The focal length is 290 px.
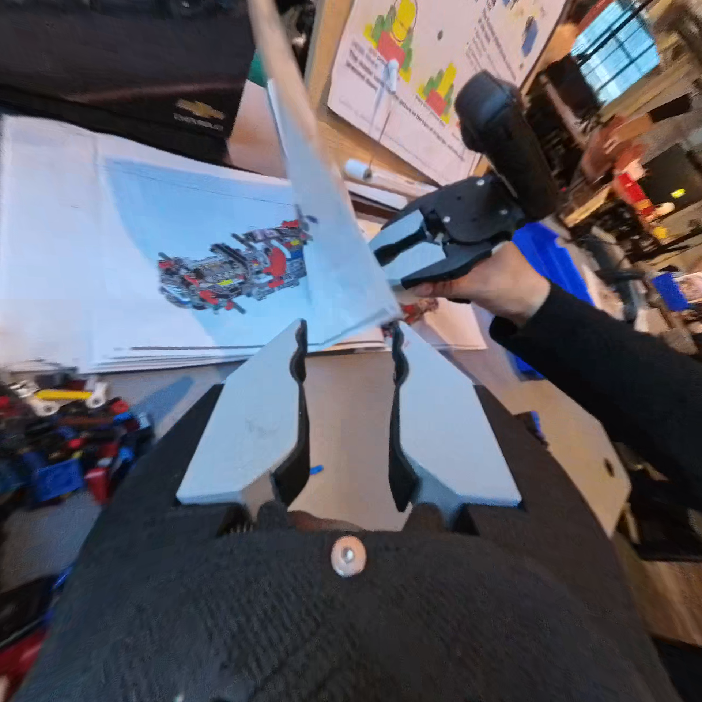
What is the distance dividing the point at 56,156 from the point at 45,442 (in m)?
0.202

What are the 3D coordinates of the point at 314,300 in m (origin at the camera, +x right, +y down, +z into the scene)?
(-0.032, -0.044, 0.255)

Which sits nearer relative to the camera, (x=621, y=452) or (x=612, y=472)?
(x=612, y=472)

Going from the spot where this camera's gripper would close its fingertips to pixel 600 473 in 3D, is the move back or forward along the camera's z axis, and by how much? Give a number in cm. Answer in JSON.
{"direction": "forward", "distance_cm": 40.6}

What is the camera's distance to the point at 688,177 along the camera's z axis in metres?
4.623

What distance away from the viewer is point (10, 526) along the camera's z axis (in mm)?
145

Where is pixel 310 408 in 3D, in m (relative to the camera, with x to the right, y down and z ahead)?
(-0.036, 0.051, 0.261)

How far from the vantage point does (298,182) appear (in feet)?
0.558

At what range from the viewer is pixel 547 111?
2.997 meters

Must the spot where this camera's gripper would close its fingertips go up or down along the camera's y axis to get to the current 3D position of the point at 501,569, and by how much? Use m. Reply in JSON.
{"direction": "down", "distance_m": 0.051}

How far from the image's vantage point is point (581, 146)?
9.235 feet

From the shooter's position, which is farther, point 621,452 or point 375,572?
point 621,452

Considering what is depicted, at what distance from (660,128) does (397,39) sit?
752.7 centimetres

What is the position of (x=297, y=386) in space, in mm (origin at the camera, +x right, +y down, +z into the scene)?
(-17, 11, 92)

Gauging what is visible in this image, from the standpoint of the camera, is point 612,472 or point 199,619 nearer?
point 199,619

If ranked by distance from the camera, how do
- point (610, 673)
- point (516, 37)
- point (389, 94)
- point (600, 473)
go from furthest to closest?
point (600, 473) > point (516, 37) > point (389, 94) > point (610, 673)

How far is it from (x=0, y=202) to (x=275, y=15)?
0.201 meters

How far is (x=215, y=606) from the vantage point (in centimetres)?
4.4

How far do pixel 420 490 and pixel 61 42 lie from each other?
355 mm

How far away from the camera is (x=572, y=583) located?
0.164ft

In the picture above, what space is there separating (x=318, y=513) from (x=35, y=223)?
0.915 ft

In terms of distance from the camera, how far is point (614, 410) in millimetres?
306

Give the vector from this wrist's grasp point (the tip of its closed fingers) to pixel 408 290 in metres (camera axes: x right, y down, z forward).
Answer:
(0.055, -0.042, 0.126)

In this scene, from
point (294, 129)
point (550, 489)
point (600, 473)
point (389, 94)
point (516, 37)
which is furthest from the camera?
point (600, 473)

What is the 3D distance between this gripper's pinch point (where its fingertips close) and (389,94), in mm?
276

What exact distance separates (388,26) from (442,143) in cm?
14.5

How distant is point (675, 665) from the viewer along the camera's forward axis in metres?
0.349
